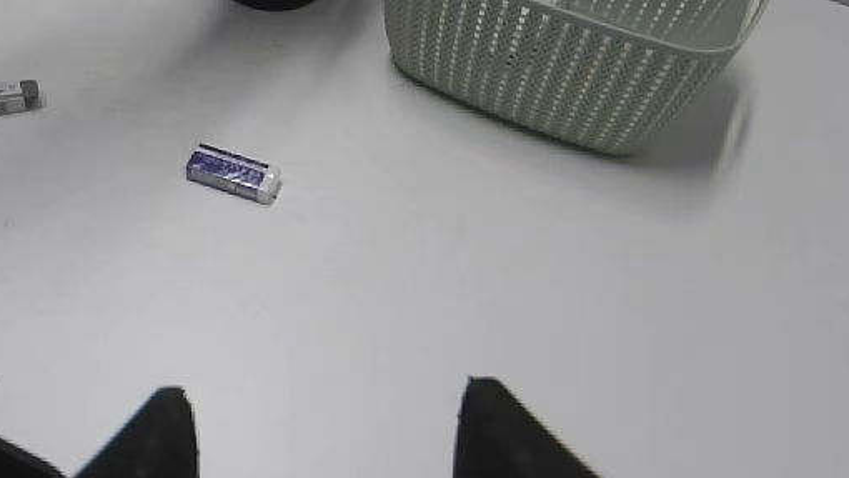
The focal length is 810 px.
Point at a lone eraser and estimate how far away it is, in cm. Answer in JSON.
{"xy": [233, 172], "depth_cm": 43.4}
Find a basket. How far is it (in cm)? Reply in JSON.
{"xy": [570, 24], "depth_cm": 41.2}
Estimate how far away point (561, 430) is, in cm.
36.7
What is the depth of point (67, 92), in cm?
47.1
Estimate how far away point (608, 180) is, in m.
0.467
